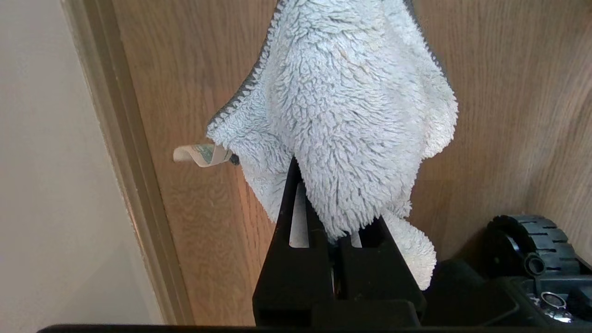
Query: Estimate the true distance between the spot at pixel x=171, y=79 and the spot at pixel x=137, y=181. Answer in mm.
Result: 166 millimetres
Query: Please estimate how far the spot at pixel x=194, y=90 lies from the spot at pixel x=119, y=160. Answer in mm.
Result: 148 millimetres
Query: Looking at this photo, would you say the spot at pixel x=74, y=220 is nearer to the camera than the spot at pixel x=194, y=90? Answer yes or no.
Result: yes
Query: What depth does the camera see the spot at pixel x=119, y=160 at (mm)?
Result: 433 millimetres
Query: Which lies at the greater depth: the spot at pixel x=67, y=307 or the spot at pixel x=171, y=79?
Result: the spot at pixel x=171, y=79
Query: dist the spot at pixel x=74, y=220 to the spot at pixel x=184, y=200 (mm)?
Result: 172 millimetres
